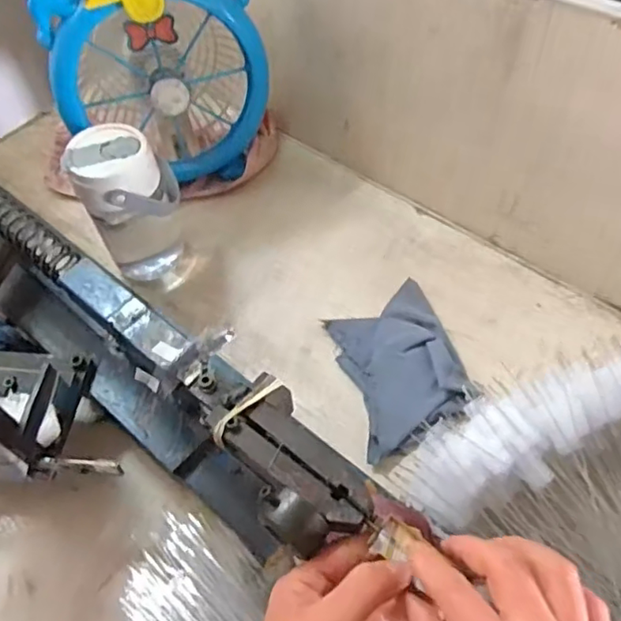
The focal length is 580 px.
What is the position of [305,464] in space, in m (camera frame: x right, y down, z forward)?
(-0.003, 0.094, 0.352)

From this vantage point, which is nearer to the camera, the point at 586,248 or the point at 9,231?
the point at 9,231

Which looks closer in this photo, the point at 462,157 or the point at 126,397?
the point at 126,397

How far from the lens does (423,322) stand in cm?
59.4

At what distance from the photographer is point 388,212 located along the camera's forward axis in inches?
27.38

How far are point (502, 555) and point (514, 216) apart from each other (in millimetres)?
411

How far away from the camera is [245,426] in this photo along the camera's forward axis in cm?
37.1

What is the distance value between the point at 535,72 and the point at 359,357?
302 mm

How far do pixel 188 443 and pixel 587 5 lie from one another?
0.471 metres

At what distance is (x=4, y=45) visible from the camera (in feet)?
3.678

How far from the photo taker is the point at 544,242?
61.0cm

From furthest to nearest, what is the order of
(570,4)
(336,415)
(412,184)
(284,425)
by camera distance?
(412,184) > (336,415) > (570,4) > (284,425)

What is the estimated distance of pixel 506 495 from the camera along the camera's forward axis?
0.449 m

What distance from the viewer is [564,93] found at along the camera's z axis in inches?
19.73

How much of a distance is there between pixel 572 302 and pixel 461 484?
269 mm

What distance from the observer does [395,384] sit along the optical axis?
0.549 meters

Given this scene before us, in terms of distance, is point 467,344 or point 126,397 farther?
point 467,344

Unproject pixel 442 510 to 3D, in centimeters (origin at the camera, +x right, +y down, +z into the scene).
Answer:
(10.1, 15.4, 44.5)

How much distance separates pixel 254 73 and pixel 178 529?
0.488 meters

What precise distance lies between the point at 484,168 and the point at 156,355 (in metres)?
0.398

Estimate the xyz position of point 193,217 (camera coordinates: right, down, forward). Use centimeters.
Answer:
(-14.2, -11.3, 70.4)

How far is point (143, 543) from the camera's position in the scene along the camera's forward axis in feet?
1.622

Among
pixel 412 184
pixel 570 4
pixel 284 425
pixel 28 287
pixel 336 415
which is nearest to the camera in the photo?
pixel 284 425
